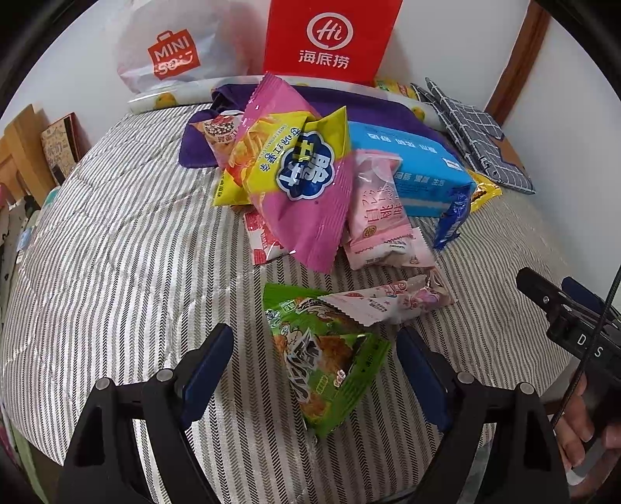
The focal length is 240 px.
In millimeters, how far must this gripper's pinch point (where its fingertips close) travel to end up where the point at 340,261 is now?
60

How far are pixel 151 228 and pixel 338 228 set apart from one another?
0.505 feet

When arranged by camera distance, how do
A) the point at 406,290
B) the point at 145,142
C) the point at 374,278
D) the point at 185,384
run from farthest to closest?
the point at 145,142, the point at 374,278, the point at 406,290, the point at 185,384

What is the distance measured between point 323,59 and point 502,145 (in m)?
0.482

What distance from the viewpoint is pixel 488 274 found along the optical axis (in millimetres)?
203

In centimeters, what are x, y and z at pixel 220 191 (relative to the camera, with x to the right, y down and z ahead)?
(-6.4, -4.9, 14.6)

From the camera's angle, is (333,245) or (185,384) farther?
(333,245)

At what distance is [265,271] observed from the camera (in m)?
0.160

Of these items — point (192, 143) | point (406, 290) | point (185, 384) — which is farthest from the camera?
point (192, 143)

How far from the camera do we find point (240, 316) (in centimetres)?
14.0

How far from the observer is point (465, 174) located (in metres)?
0.195

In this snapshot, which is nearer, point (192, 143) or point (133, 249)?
point (133, 249)

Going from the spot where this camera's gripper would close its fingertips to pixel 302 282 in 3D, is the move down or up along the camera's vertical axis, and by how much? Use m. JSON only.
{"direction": "up", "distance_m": 0.022}

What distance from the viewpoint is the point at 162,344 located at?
4.69 inches

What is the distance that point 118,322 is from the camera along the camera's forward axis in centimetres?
11.7

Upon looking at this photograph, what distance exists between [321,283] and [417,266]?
7.3cm

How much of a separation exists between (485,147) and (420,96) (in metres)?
0.215

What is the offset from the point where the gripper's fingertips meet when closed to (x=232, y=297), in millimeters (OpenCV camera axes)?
(-53, -13, 15)

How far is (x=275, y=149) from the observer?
0.111 m

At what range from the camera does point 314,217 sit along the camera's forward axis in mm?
133

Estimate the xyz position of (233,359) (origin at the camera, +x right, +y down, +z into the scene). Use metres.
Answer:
(-0.048, 0.056, 0.126)

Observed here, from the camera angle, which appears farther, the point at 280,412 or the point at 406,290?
the point at 406,290

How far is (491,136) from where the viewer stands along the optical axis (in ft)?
1.398

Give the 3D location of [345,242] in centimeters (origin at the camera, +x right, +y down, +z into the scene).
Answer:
(2.1, -1.5, 16.4)

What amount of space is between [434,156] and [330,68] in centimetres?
33.1

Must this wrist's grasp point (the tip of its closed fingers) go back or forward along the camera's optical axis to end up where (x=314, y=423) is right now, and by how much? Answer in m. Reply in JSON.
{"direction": "back", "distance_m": 0.025}

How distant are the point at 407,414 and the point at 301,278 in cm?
11.7
